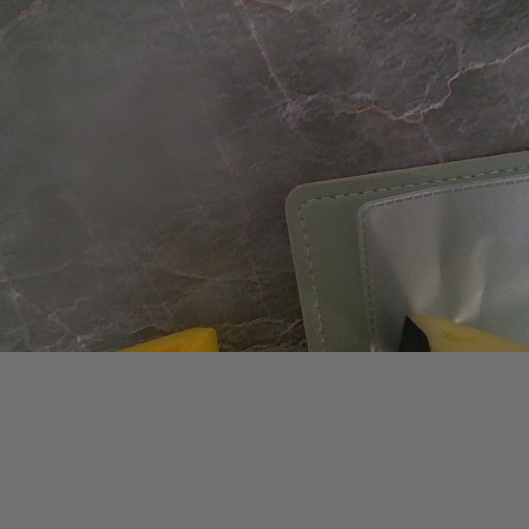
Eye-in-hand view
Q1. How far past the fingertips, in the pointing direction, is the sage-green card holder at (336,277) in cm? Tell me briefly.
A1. Around 0.6 cm forward.

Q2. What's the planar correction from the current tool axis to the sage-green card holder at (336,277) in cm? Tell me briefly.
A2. Roughly 0.6 cm to the right and 1.2 cm up.

